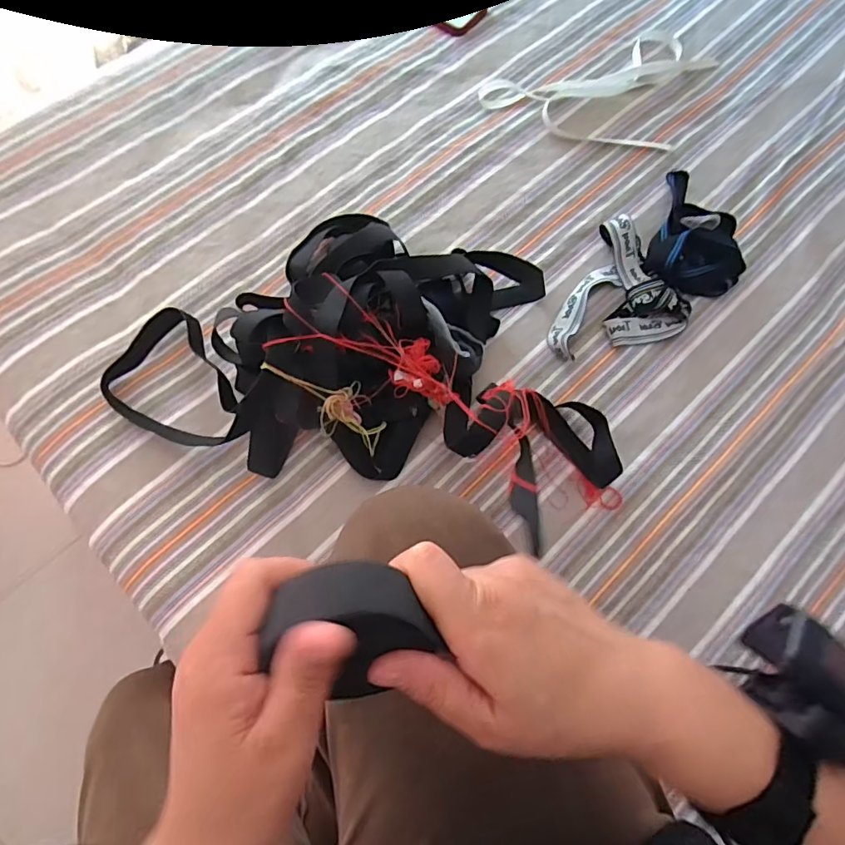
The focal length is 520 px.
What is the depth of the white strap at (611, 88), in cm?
71.0
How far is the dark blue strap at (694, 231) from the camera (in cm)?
63.3
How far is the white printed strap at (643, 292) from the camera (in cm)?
61.1
